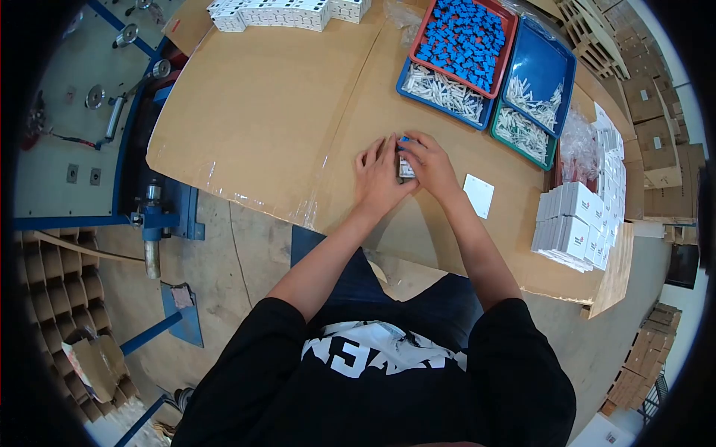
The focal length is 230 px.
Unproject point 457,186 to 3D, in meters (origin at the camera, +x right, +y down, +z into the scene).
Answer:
(0.184, -0.059, 0.424)

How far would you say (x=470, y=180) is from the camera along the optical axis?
0.496m

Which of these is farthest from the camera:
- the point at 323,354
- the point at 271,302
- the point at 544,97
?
the point at 544,97

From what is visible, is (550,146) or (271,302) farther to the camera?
(550,146)

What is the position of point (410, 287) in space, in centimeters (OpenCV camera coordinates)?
(27.0, 40.7, 125.0)

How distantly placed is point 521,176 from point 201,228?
153.5 centimetres

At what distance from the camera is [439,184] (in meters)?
0.413

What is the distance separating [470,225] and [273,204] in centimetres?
41.4

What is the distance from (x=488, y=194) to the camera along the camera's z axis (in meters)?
0.500

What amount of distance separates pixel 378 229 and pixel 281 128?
1.082 ft

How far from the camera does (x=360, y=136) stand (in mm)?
486

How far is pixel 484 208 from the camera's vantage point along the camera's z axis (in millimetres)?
499

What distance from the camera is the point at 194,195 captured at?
3.591 ft

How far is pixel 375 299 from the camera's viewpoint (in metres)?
0.455

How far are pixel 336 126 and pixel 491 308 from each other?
19.70 inches

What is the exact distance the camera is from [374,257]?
1.229 meters

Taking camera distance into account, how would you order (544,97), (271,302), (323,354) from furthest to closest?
1. (544,97)
2. (271,302)
3. (323,354)

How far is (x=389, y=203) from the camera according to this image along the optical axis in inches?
17.46

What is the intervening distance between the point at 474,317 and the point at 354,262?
13.12 inches

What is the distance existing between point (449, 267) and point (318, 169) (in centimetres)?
37.2

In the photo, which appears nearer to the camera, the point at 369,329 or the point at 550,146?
the point at 369,329

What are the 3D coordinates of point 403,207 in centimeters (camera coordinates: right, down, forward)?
(8.5, -1.9, 49.3)

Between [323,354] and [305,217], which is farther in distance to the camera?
[305,217]
